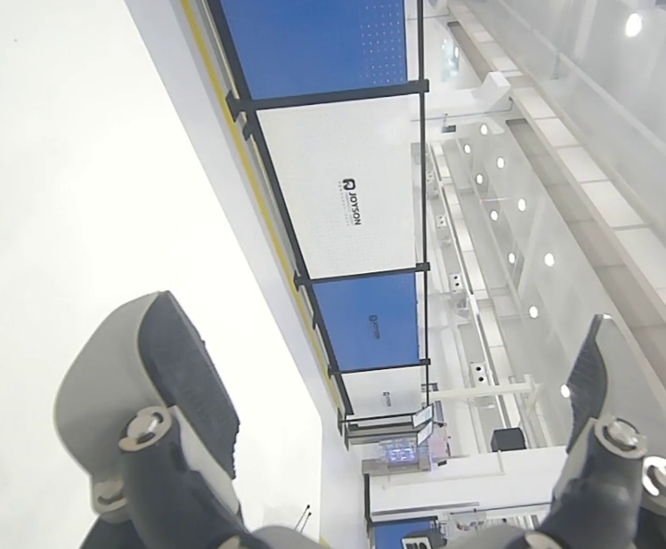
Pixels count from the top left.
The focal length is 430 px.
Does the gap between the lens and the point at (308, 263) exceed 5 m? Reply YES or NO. NO
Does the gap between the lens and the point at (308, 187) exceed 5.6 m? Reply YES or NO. NO
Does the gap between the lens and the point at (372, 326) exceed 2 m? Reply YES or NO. YES
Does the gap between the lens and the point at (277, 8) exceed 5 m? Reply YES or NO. NO
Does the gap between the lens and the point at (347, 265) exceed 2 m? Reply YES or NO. YES
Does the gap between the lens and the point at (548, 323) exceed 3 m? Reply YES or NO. YES
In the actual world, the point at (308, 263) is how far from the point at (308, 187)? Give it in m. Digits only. 0.58
